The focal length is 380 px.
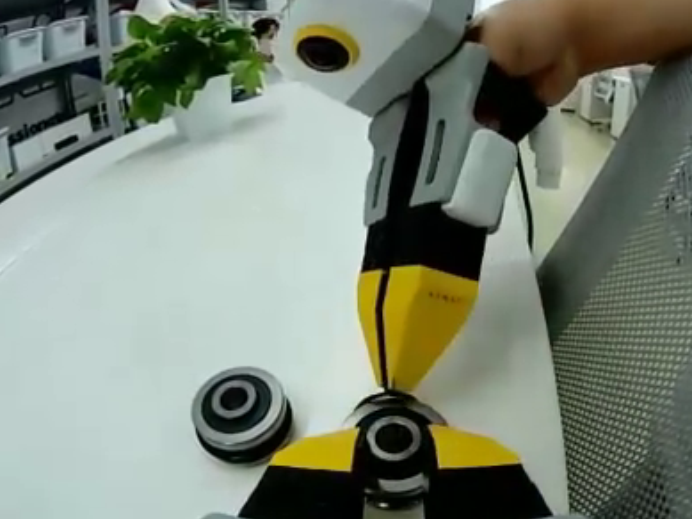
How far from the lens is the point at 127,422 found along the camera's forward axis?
0.508 feet

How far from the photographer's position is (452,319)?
0.123 metres

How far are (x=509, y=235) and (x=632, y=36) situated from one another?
0.571 ft

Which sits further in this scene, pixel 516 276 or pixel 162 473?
pixel 516 276

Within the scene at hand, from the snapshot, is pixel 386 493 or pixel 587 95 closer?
pixel 386 493

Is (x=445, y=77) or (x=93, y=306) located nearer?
(x=445, y=77)

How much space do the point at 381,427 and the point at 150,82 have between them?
79.0 centimetres

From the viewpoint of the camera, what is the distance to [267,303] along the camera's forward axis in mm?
228

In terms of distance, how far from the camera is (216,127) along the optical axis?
75.9 cm

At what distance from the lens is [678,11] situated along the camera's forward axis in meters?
0.112

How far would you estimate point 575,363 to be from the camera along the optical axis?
0.168 metres

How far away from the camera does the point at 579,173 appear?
258.9 cm

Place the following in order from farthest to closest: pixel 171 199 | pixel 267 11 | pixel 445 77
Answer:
pixel 267 11, pixel 171 199, pixel 445 77

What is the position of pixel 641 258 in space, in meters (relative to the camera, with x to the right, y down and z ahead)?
(0.150, 0.000, 0.150)

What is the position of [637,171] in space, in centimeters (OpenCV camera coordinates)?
(16.7, -5.2, 16.6)

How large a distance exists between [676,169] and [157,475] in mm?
292

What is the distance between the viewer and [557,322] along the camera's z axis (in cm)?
20.0

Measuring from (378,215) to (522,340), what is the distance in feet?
0.326

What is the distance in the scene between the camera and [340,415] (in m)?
0.154

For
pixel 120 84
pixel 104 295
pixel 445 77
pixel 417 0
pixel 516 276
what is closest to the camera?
pixel 417 0

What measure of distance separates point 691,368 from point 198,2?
4.254 m

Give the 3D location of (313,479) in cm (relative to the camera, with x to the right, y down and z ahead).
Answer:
(-0.9, 5.2, 7.9)

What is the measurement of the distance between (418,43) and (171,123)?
45.95 inches
